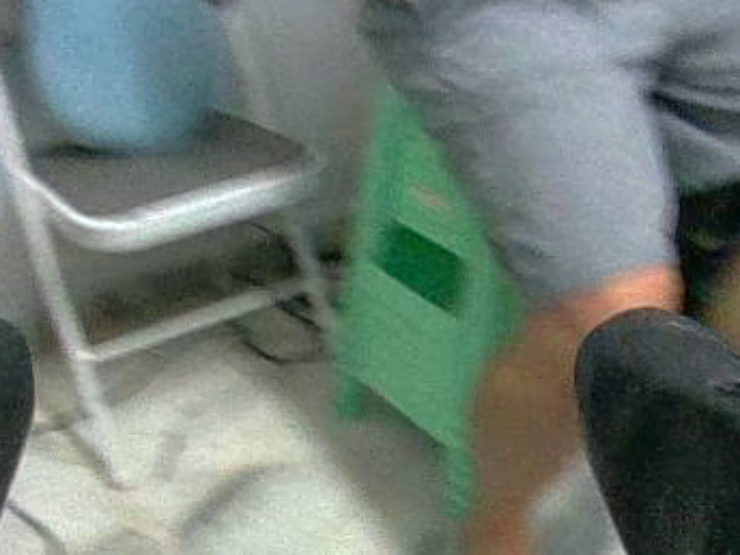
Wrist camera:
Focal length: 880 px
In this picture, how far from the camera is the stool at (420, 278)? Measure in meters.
It's 1.100 meters away.
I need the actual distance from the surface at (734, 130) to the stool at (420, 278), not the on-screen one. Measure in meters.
About 0.377 meters.
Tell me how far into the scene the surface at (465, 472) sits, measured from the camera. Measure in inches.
Approximately 43.1 inches.
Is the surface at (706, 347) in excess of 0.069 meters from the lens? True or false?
True
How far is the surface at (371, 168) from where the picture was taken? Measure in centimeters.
110.1 centimeters.
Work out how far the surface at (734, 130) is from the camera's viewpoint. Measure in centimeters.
Somewhere near 94.6 centimeters.
